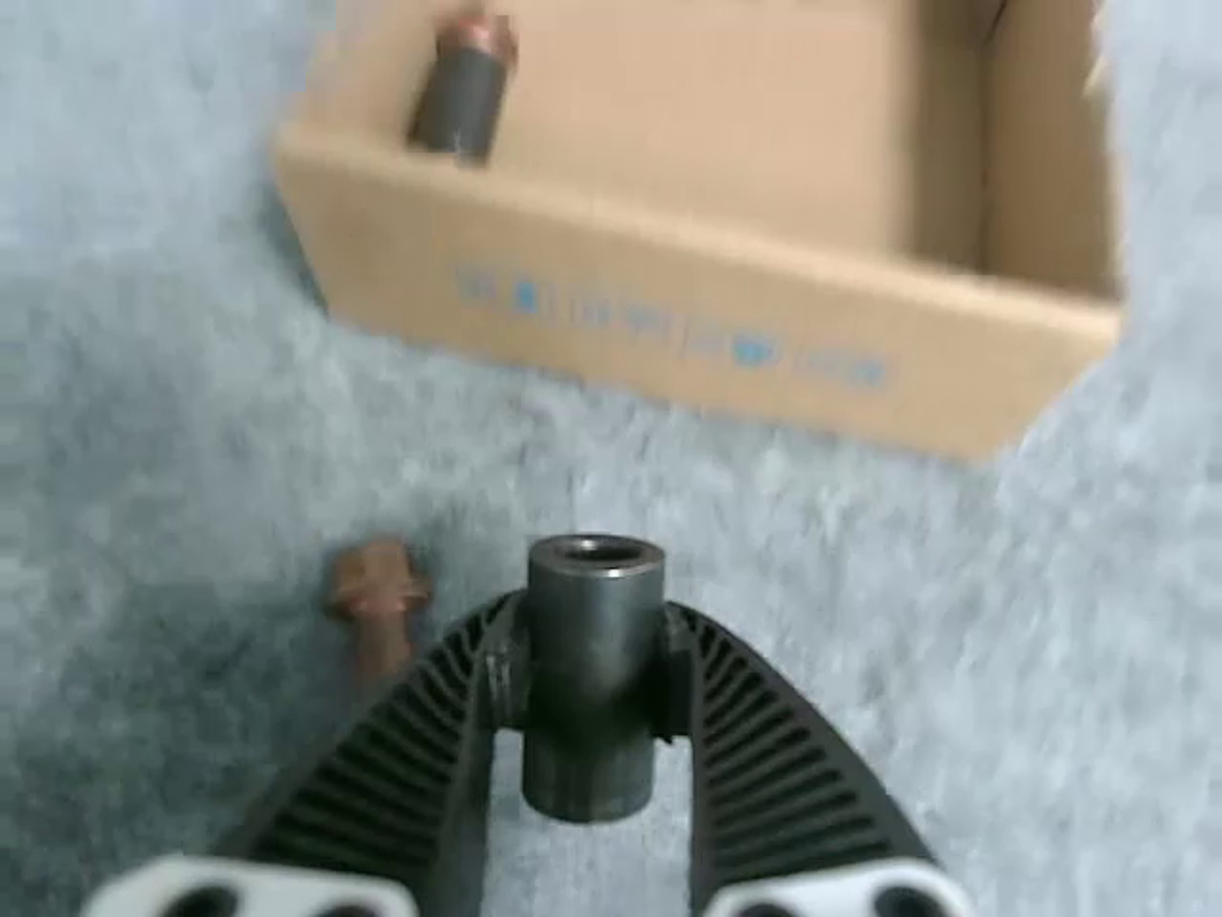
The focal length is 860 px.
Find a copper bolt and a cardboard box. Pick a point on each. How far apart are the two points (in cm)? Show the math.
Copper bolt: at (379, 591), depth ≈ 15.7 cm
Cardboard box: at (825, 214), depth ≈ 21.9 cm
Difference across the image ≈ 12.8 cm
Depth difference = 21.9 − 15.7 = 6.2 cm
Straight-line distance = √(difference across the image² + depth difference²) = √(12.8² + 6.2²) = 14.2 cm
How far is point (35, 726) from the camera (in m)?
0.15
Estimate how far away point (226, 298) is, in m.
0.19
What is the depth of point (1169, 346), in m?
0.21
